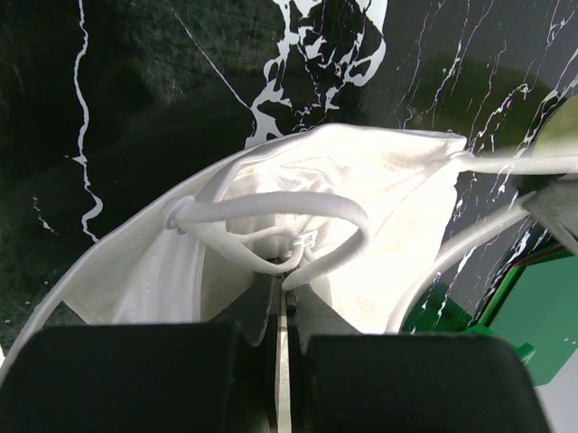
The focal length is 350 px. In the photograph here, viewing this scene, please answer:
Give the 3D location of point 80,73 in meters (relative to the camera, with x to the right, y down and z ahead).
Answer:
(-0.054, -0.038, 0.089)

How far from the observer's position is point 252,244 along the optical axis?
0.135 meters

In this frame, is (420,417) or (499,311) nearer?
(420,417)

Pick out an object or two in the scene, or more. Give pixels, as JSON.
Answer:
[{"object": "bra", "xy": [361, 207]}]

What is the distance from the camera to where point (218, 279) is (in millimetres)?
132

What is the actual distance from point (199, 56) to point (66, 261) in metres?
0.076

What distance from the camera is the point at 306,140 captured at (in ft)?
0.435

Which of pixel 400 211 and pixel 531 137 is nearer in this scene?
pixel 400 211

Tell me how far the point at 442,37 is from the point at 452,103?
0.038 meters

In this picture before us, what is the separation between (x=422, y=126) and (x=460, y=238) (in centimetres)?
13.4

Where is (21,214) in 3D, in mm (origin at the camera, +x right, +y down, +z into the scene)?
(-75, -2, 98)

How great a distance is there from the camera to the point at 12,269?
103 mm

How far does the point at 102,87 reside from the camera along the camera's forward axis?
93mm

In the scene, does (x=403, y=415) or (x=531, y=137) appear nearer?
(x=403, y=415)

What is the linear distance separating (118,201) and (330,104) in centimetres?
8.6

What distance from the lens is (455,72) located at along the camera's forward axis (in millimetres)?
173

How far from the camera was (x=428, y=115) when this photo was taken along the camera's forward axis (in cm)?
17.8

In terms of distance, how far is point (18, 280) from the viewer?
10.6 centimetres
